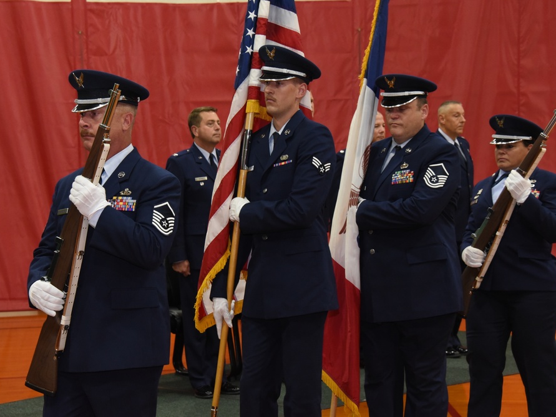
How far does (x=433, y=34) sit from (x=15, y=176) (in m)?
4.10

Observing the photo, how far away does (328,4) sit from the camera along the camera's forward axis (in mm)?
6937

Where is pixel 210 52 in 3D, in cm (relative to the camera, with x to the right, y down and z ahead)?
(-63, -146, 692)

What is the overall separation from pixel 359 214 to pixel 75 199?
1.34 metres

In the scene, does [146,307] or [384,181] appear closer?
[146,307]

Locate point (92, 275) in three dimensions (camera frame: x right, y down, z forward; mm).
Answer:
(-541, 196, 2151)

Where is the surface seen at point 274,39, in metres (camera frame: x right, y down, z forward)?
(-0.02, -0.74, 3.24)

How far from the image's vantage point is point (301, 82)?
2.87m

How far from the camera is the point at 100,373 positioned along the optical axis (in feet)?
6.96

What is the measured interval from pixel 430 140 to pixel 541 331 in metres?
0.99

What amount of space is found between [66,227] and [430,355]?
5.26 feet

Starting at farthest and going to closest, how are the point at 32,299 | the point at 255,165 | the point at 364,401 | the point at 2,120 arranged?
1. the point at 2,120
2. the point at 364,401
3. the point at 255,165
4. the point at 32,299

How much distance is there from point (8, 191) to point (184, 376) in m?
2.89

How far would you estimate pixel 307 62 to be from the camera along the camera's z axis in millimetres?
2809

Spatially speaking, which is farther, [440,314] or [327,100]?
[327,100]

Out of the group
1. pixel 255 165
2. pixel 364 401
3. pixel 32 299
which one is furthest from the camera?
pixel 364 401

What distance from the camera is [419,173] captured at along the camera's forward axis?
305 cm

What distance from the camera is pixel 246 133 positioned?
306 cm

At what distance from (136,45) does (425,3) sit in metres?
2.74

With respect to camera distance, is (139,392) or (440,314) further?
(440,314)

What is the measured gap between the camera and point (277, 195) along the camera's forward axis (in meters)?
2.79

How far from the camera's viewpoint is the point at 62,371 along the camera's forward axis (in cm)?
212

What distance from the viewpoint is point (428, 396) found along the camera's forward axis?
2.98 metres
